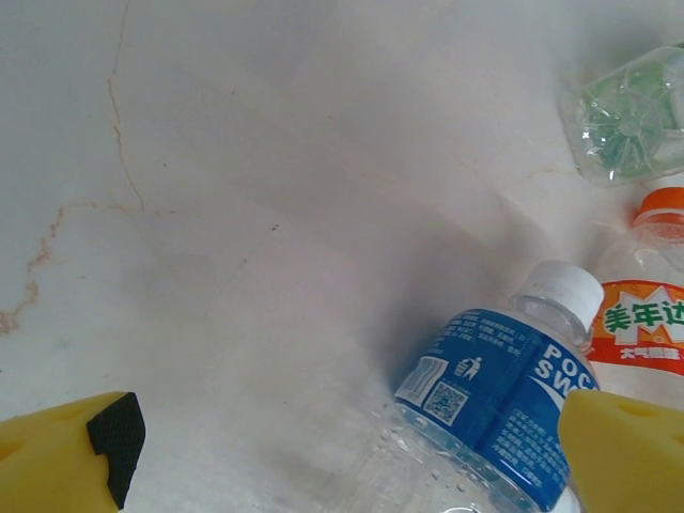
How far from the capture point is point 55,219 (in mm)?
139

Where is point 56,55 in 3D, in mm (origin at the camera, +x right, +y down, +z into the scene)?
(-98, -69, 142)

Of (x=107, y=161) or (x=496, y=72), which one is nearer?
(x=107, y=161)

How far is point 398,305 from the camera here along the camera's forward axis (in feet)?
0.607

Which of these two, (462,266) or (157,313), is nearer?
(157,313)

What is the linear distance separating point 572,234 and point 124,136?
219 mm

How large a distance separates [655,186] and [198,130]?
0.266 m

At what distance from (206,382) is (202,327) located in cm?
2.0

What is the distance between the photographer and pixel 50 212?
0.456ft

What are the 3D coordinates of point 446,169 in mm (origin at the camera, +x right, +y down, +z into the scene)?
(49, -41, 198)

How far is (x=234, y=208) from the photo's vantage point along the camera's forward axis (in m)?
0.161

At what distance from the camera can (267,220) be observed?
0.166m

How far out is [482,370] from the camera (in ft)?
0.465

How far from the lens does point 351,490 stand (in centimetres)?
17.2

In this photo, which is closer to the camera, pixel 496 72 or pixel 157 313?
pixel 157 313

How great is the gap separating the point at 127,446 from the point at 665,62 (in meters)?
0.248

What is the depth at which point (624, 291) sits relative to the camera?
19.7cm
